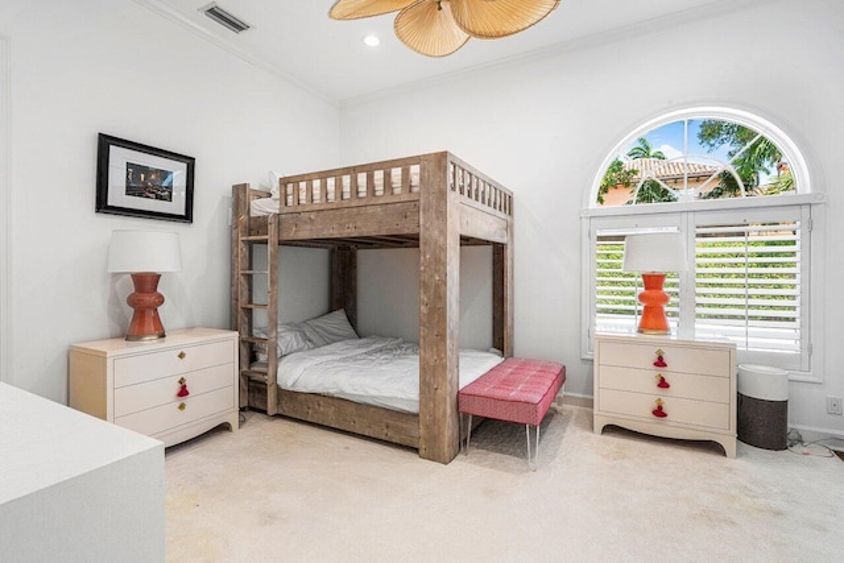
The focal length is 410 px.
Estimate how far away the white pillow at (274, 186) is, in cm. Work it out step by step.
Edges: (275, 172), (272, 198)
Actual size ~ 22.7 cm
Apparent size = sqrt((275 - 272)**2 + (198 - 172)**2) = 26 px
Distance from the camera = focal length * actual size / apparent size = 410 * 22.7 / 26 = 358.0 cm
